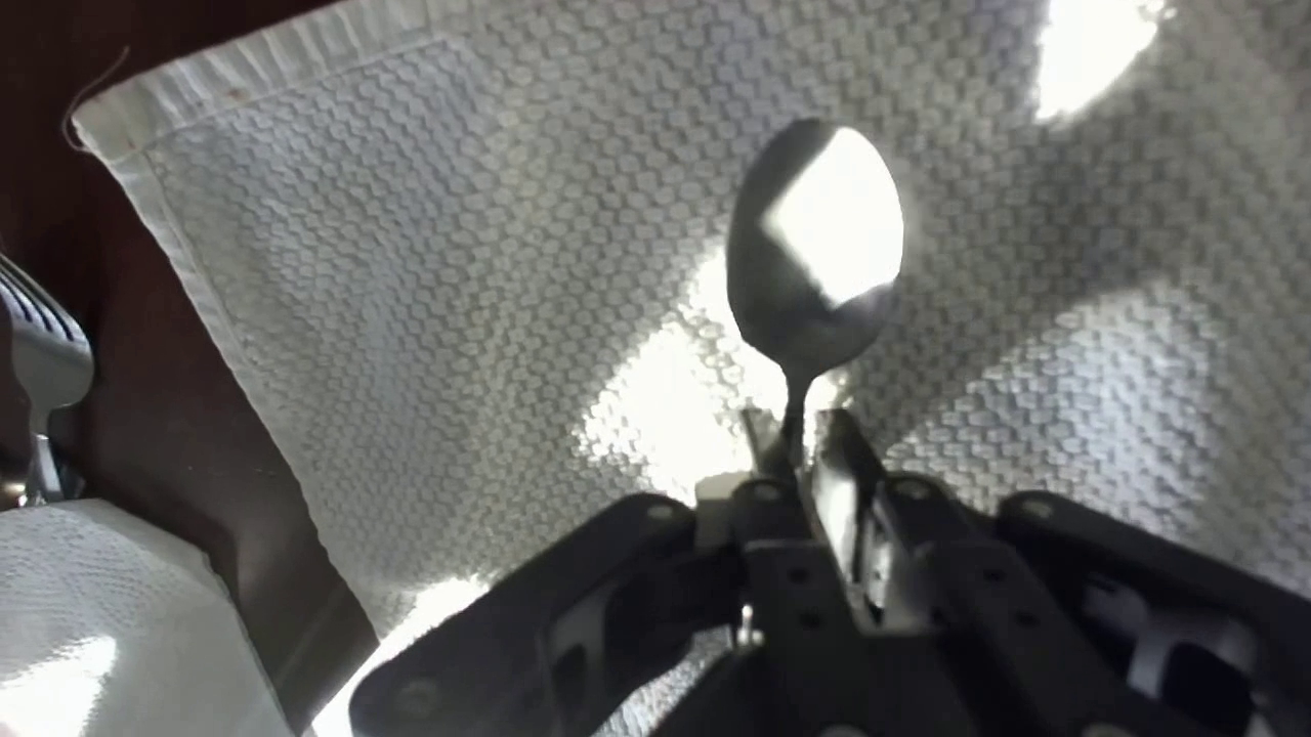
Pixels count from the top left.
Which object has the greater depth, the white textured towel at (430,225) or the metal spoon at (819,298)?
The white textured towel.
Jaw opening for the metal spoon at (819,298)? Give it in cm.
Around 3 centimeters.
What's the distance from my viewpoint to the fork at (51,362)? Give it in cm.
Around 22 centimeters.
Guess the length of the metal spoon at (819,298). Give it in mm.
Around 49 millimeters.
